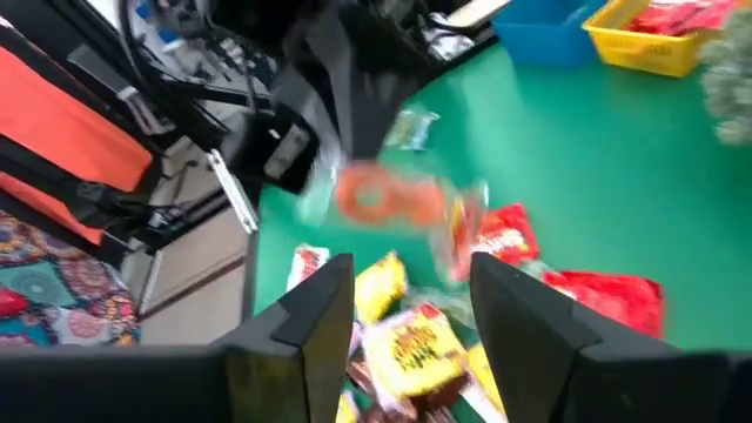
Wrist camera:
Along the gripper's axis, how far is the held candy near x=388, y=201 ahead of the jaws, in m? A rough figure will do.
Roughly 0.05 m.
